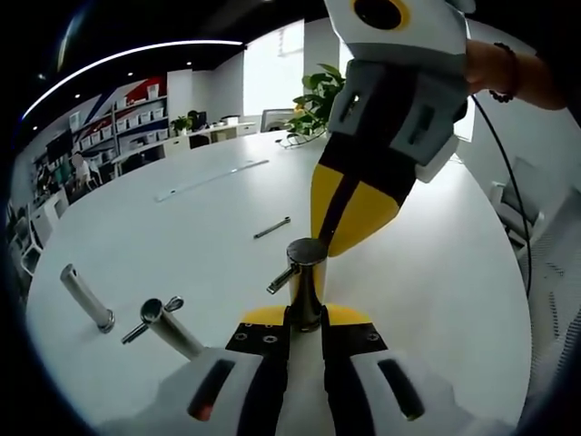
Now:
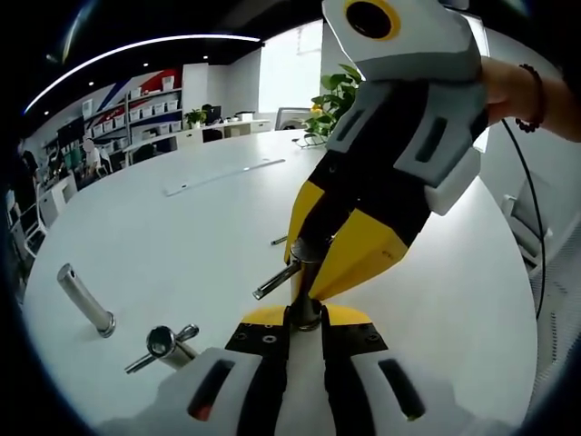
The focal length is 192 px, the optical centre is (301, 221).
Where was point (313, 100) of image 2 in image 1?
[295, 101]
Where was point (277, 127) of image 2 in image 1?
[262, 129]
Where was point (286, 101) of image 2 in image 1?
[269, 103]
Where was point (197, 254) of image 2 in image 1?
[188, 251]
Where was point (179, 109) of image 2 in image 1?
[165, 117]
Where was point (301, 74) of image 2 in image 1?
[285, 75]
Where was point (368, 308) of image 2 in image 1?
[348, 289]
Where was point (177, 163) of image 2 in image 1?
[166, 170]
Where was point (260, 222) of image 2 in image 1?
[245, 218]
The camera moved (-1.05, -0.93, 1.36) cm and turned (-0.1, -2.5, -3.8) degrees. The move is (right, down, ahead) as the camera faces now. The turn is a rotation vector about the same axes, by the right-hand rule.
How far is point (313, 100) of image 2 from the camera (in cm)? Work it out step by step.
In image 1: (295, 101)
Lens distortion: too large to triangulate
Depth ≈ 68.5 cm
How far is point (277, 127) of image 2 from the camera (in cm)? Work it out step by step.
In image 1: (262, 129)
Lens distortion: too large to triangulate
Depth ≈ 185.1 cm
